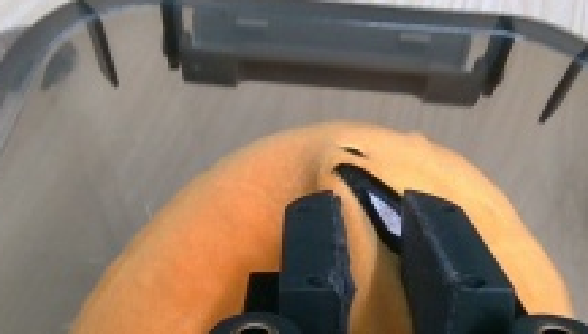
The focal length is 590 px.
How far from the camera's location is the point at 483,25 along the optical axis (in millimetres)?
166

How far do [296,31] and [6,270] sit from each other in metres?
0.10

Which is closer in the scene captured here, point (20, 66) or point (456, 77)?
point (20, 66)

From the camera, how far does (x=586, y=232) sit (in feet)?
0.51

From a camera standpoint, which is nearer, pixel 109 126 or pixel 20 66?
pixel 20 66

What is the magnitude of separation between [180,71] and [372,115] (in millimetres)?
62

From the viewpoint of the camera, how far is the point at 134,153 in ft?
0.63

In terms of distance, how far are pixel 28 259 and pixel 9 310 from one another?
0.01 metres

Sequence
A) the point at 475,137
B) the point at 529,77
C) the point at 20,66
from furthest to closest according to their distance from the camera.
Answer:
the point at 475,137, the point at 529,77, the point at 20,66

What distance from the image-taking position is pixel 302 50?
17.4 cm

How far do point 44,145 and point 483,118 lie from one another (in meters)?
0.13

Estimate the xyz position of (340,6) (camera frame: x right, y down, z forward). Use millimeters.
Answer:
(13, -46, 172)

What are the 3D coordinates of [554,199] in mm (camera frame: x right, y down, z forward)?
(77, 10, 171)

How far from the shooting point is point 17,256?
14.2cm

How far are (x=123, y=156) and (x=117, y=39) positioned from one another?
0.131 feet

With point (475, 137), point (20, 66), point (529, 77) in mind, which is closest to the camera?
point (20, 66)

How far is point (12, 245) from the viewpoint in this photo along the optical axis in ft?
0.46

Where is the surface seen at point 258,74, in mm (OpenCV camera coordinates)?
(-10, -28, 181)

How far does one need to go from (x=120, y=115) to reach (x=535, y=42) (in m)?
0.12

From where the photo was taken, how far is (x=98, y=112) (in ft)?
0.57

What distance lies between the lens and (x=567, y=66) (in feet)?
0.53

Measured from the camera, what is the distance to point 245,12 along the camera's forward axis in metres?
0.17
